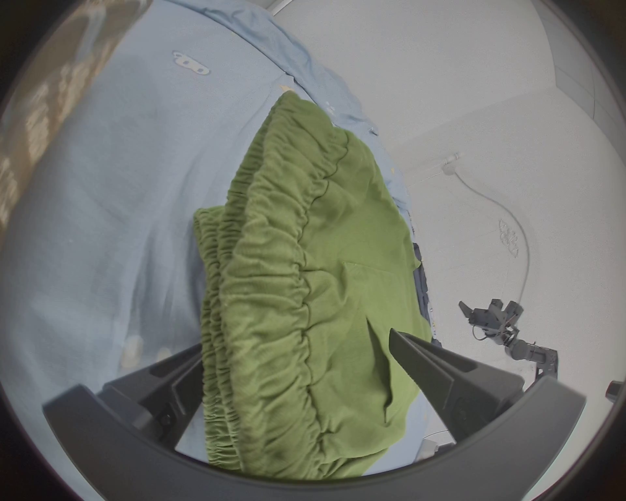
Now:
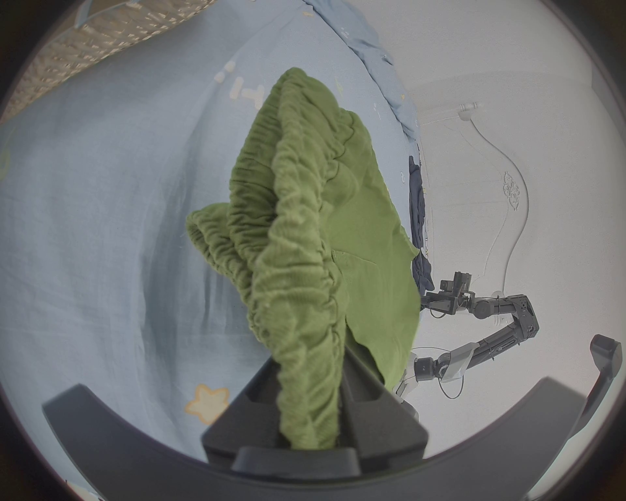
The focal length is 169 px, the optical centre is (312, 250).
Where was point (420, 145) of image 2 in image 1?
[411, 211]
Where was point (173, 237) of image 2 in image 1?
moved
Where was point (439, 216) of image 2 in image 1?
[440, 283]
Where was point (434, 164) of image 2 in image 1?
[426, 228]
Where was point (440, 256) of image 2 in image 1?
[446, 325]
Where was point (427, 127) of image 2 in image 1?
[413, 190]
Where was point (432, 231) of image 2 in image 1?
[434, 300]
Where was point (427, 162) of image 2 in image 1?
[419, 227]
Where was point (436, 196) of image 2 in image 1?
[434, 262]
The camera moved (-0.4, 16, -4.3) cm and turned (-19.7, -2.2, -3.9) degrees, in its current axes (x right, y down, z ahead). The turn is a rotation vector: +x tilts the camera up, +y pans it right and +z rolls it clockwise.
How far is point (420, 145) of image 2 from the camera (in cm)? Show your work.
In image 1: (411, 211)
Lens distortion: too large to triangulate
Depth ≈ 94.7 cm
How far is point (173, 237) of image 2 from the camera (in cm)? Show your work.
In image 1: it moved, so can't triangulate
Depth ≈ 7.8 cm
